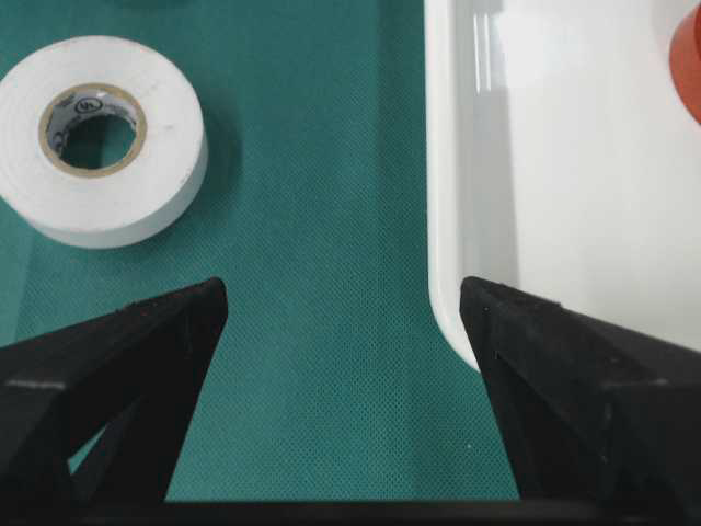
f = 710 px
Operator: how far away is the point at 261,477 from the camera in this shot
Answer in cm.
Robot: approximately 23.7 cm
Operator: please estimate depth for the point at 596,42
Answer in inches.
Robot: approximately 11.6 in
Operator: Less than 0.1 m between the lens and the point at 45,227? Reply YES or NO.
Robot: NO
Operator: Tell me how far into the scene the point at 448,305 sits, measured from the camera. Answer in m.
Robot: approximately 0.214 m
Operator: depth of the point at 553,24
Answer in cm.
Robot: approximately 29.6 cm
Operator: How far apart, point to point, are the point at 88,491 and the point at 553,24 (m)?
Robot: approximately 0.261 m
